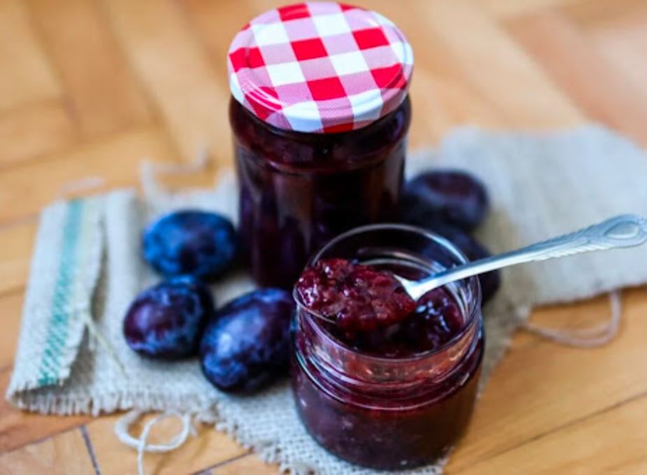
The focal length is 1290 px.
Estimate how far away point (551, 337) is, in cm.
49.5
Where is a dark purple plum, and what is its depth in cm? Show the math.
Pixel: (248, 341)
Opposite edges: (217, 387), (283, 290)
Size in pixels = √((283 − 217)² + (387 − 290)²) = 117 px
Real size ≈ 4.2 cm
Distance from the camera = focal length × real size ÷ size in pixels = 1290 × 4.2 ÷ 117 = 46.3 cm
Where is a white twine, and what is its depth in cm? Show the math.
Pixel: (583, 333)
Opposite edges: (523, 329), (620, 320)
Size in pixels = √((620 − 523)² + (329 − 320)²) = 97 px
Real size ≈ 3.7 cm
Distance from the camera = focal length × real size ÷ size in pixels = 1290 × 3.7 ÷ 97 = 49.2 cm
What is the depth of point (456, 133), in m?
0.570
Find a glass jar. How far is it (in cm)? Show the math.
Pixel: (390, 385)
Opposite edges: (371, 467), (413, 228)
Size in pixels = √((413 − 371)² + (467 − 228)²) = 243 px
Real size ≈ 8.3 cm
Distance from the camera = focal length × real size ÷ size in pixels = 1290 × 8.3 ÷ 243 = 44.1 cm
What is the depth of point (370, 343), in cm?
44.5
